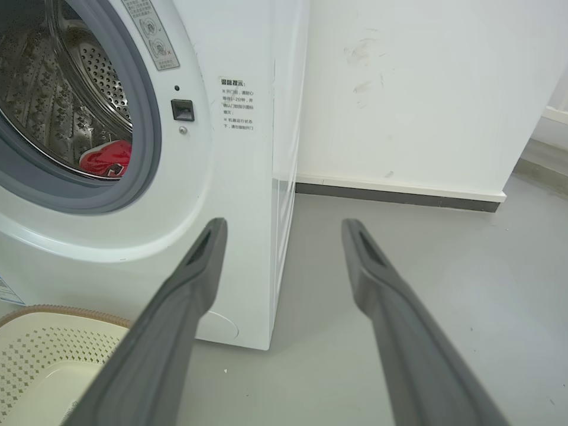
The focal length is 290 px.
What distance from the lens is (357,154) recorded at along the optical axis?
37.20 inches

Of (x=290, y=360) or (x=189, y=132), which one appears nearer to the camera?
(x=189, y=132)

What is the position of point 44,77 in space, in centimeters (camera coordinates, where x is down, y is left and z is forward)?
(-30.0, 52.8, 61.0)

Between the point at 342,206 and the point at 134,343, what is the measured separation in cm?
98.0

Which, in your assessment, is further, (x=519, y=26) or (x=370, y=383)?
(x=519, y=26)

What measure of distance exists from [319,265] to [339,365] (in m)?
0.266

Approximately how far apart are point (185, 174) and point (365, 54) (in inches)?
25.66

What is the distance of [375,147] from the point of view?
91.9cm

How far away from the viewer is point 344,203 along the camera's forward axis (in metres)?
1.032

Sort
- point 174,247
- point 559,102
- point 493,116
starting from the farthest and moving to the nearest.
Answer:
point 559,102 → point 493,116 → point 174,247

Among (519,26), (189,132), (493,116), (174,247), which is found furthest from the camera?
(493,116)

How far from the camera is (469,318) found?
0.689m

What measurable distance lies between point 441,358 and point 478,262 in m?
0.933

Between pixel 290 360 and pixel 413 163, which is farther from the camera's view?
pixel 413 163

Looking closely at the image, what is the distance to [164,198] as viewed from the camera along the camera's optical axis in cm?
39.3

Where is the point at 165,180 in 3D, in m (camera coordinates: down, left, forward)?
(-0.042, 0.153, 0.373)

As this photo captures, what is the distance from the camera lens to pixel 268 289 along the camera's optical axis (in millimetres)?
453

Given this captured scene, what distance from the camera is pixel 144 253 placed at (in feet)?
1.449

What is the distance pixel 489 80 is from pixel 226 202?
80.7 centimetres

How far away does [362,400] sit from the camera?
54.1cm

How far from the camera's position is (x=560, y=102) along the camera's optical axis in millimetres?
1241

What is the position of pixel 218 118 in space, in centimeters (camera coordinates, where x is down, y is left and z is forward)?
(-9.5, 6.7, 29.0)

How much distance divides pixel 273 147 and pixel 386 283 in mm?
242
